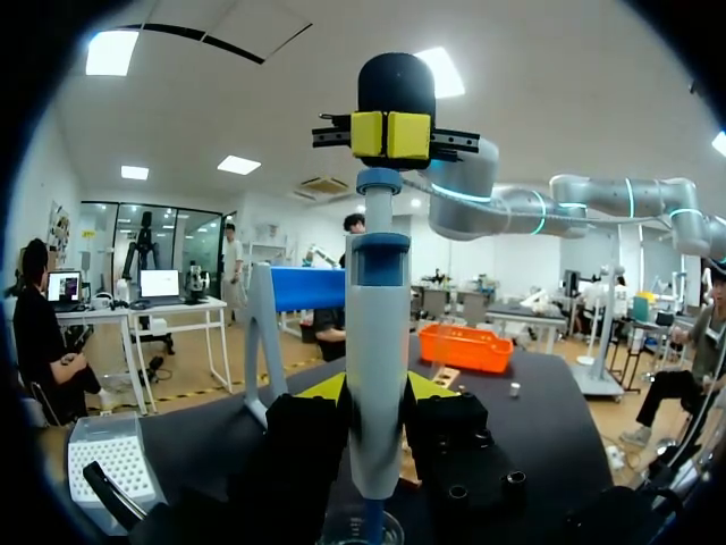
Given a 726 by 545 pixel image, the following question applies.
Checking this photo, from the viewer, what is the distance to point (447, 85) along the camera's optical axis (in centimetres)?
137.1

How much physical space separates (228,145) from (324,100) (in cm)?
164.3

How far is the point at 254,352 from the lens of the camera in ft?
1.166

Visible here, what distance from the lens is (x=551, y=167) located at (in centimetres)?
239.9

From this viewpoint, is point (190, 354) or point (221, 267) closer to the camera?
point (190, 354)

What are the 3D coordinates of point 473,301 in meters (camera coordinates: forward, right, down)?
(3.779, 1.653, 0.290)

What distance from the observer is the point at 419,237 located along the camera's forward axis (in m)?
5.873

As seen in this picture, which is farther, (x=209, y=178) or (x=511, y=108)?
(x=209, y=178)

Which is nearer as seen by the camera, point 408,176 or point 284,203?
point 408,176

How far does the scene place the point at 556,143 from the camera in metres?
1.831

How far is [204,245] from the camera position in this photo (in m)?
4.684

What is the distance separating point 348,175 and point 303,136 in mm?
1361

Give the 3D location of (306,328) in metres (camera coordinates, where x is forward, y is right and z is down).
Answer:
(3.150, -0.917, 0.606)

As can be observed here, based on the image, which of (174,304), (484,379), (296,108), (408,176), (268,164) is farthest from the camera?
(408,176)

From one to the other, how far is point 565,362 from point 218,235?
643.1cm

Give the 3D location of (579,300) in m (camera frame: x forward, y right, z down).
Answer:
(3.474, 4.037, 0.320)

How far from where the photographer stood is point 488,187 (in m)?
0.336

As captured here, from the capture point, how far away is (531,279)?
14.634ft

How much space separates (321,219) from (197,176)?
3.233 metres

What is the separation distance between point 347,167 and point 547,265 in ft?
14.755

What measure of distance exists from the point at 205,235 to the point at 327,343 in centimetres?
502.4

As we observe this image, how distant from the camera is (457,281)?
5.327 m

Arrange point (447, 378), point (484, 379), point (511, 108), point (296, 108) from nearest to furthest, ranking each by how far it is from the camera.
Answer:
point (447, 378) → point (484, 379) → point (511, 108) → point (296, 108)
